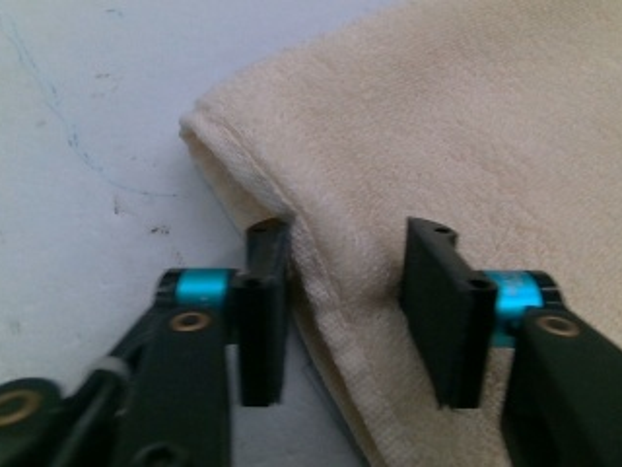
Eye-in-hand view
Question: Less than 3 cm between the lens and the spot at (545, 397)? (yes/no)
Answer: no

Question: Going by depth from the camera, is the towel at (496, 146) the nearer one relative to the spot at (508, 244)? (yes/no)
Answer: no

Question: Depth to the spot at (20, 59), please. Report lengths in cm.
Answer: 14.4 cm

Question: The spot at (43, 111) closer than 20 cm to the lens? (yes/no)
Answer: yes

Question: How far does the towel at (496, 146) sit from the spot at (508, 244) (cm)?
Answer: 3.9 cm

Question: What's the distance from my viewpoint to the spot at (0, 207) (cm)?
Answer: 11.7 cm

